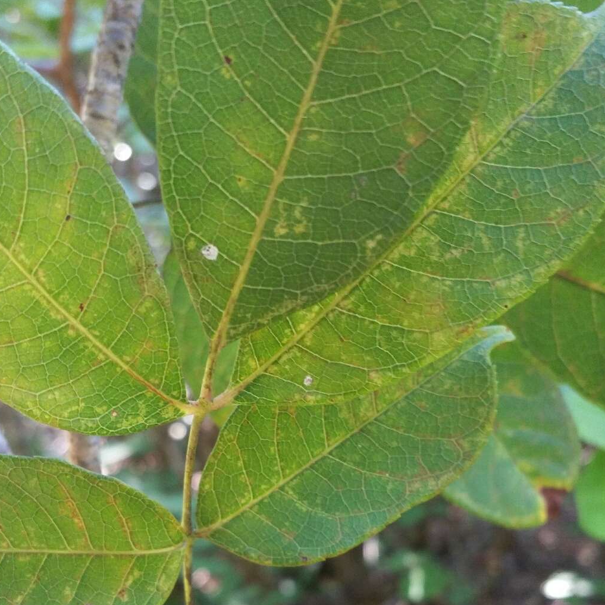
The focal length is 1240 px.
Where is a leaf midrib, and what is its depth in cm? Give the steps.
Location: (406, 234)
Edges: (223, 398), (596, 36)
Span in pixels = sqrt((596 - 223)^2 + (398 - 36)^2) = 520 px
True span: about 3.8 cm
Depth = focal length * true span / span in pixels = 1240 * 3.8 / 520 = 9.1 cm
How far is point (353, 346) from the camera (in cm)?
9.1
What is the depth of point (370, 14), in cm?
7.9
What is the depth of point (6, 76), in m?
0.085
